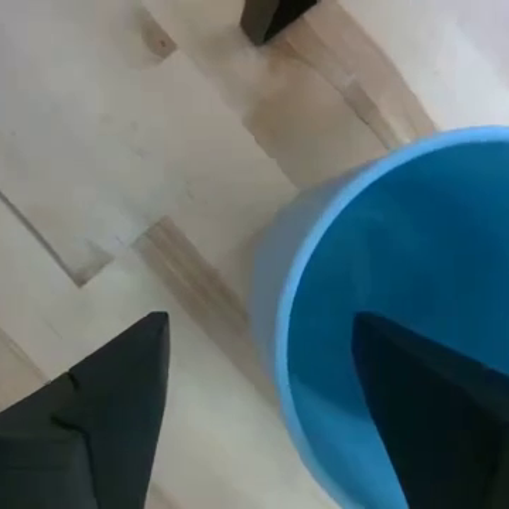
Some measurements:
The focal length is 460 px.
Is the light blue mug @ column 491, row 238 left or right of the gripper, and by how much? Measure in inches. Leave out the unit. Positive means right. +2.8
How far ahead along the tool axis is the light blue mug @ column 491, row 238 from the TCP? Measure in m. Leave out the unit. 0.040
